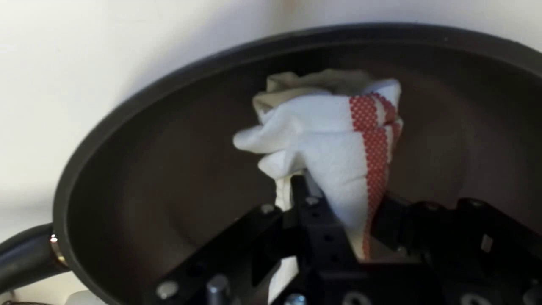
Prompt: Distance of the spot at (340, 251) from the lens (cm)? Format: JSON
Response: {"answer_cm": 9.2}

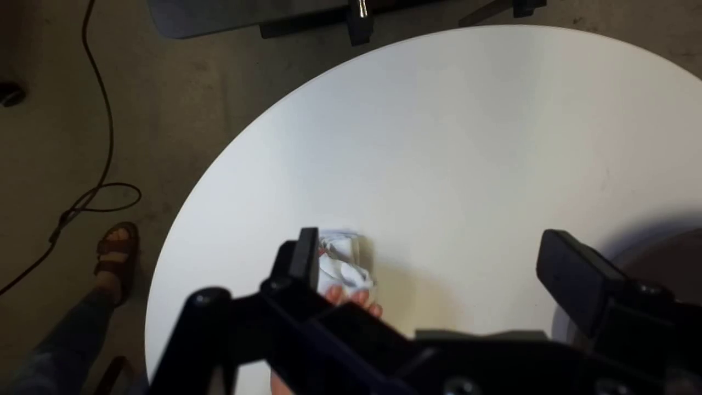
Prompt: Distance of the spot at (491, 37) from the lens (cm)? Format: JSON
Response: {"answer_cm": 44.5}

